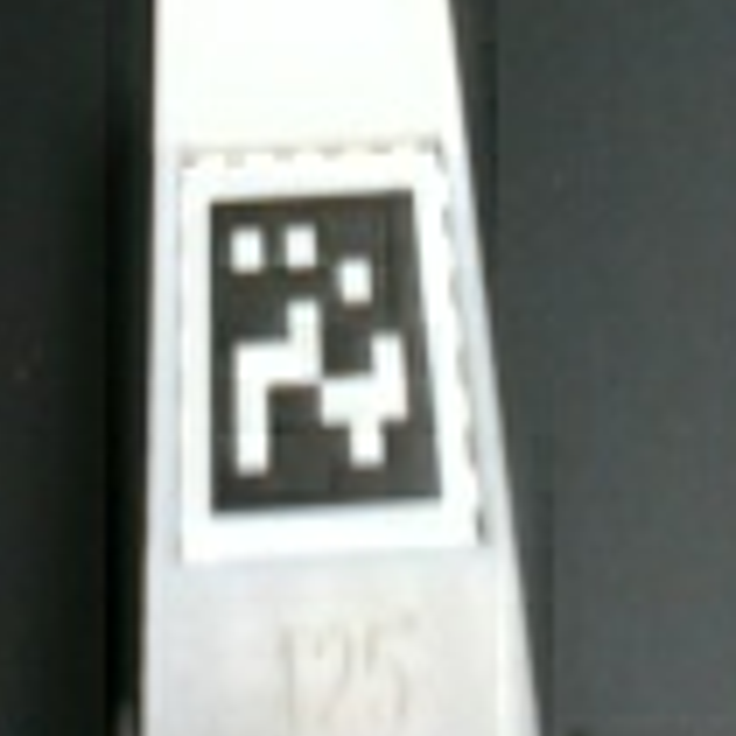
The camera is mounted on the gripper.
- What depth would a depth sensor at the camera report for the spot at pixel (x=466, y=318)? Answer in inches.
- 4 inches
- Give me the range from the camera to the spot at pixel (x=403, y=718). Answer in inches.
- 3 inches
- Need to know the nearer one: the spot at pixel (x=192, y=10) or the spot at pixel (x=360, y=606).
- the spot at pixel (x=360, y=606)
- closer to camera: the spot at pixel (x=683, y=150) or the spot at pixel (x=248, y=73)?
- the spot at pixel (x=248, y=73)
- Tell me the distance from the viewpoint to the spot at pixel (x=255, y=438). Answer in inches.
- 4 inches
